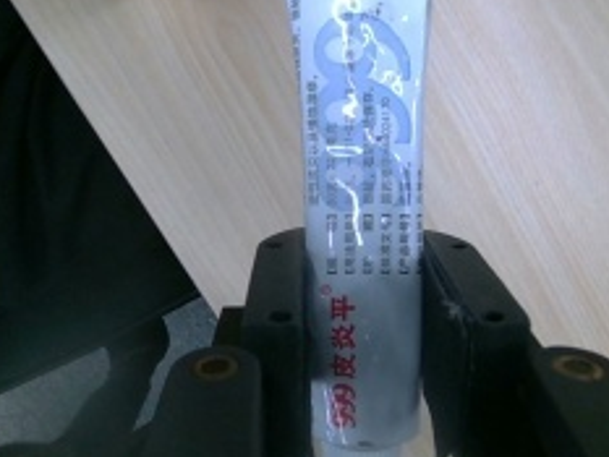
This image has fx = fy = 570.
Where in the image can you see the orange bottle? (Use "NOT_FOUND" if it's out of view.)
NOT_FOUND
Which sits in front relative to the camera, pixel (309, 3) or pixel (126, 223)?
pixel (309, 3)
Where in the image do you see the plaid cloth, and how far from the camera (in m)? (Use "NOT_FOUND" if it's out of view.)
NOT_FOUND
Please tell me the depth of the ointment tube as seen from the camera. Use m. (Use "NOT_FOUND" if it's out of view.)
0.088 m
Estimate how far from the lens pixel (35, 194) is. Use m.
0.321 m
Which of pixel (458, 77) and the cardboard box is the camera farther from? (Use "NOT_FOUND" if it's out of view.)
NOT_FOUND
